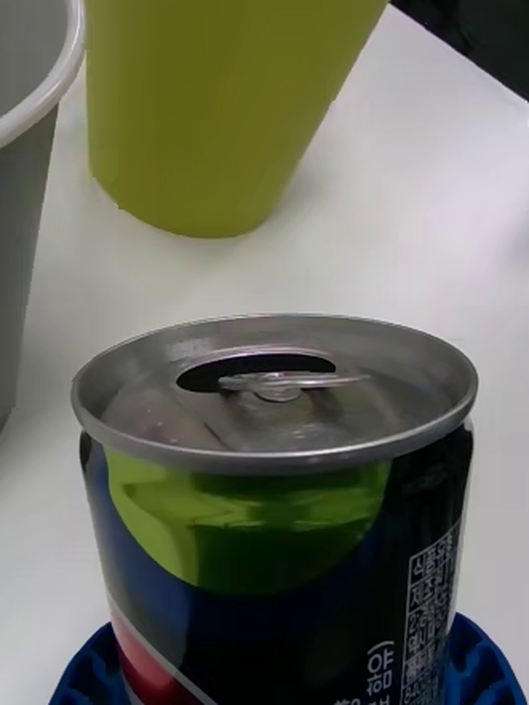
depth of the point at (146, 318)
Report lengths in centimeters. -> Maybe 43.9cm.
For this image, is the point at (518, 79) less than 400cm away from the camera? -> yes
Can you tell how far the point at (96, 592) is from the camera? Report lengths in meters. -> It's about 0.326m away.
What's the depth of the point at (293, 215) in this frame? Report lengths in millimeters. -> Looks like 548mm.
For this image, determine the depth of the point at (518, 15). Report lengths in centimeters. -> 316.2cm from the camera.
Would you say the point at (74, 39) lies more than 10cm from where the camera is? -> yes
